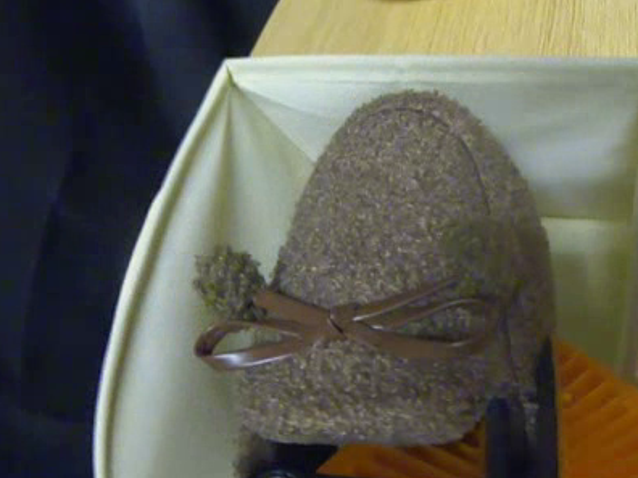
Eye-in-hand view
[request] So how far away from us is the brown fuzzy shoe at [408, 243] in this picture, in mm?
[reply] Looks like 136 millimeters.
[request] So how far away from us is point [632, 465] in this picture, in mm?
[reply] Looks like 80 millimeters.
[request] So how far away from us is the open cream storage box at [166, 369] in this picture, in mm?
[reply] Looks like 242 millimeters.
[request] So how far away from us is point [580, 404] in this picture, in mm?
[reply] Looks like 106 millimeters.
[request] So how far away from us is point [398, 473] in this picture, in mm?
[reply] Looks like 97 millimeters.
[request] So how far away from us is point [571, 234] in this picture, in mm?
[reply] Looks like 280 millimeters.
